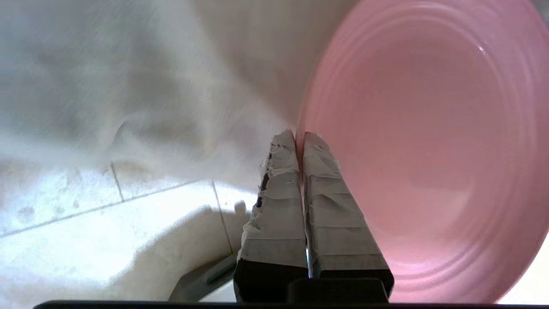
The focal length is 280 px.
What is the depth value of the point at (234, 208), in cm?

64.5

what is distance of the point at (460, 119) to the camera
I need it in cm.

19.6

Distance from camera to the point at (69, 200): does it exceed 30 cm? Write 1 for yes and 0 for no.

1

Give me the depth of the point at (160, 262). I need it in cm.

60.5

